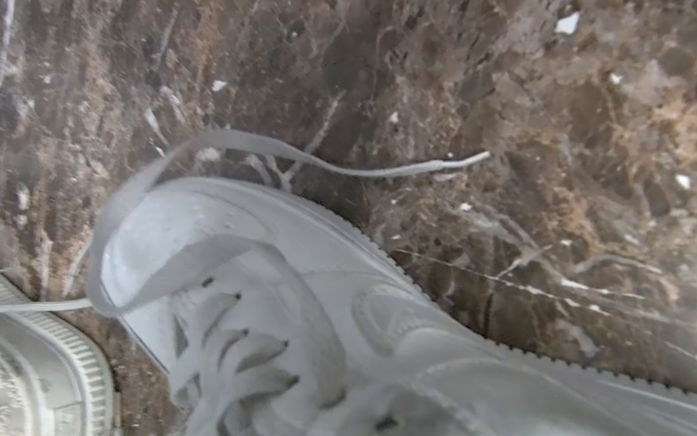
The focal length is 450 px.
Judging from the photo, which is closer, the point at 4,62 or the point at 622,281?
the point at 622,281

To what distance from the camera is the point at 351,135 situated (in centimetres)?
19.6

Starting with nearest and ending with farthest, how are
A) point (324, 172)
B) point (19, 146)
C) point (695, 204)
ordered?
1. point (695, 204)
2. point (324, 172)
3. point (19, 146)

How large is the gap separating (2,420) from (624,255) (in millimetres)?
283

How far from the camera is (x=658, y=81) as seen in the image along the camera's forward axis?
14.2 centimetres

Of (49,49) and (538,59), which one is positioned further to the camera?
(49,49)

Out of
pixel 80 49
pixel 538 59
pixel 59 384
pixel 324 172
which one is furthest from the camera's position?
pixel 80 49

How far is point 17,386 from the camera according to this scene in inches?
9.31

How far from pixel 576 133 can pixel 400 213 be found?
70 millimetres

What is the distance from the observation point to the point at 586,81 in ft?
0.500

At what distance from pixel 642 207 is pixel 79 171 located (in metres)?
0.294

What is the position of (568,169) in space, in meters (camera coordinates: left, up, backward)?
(-0.076, 0.016, -0.154)

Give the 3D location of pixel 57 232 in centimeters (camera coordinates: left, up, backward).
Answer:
(18.1, -0.9, -29.8)

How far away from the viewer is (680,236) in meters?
0.138

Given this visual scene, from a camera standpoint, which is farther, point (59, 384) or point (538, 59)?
point (59, 384)

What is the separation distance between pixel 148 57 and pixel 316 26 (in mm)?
107

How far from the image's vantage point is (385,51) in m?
0.189

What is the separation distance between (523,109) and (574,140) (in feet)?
0.067

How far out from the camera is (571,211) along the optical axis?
0.504 feet

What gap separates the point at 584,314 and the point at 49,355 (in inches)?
10.57

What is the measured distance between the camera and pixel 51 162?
0.300m

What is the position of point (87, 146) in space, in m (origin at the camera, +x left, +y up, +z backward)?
(0.153, 0.039, -0.283)

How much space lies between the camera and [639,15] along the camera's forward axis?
14.6 centimetres
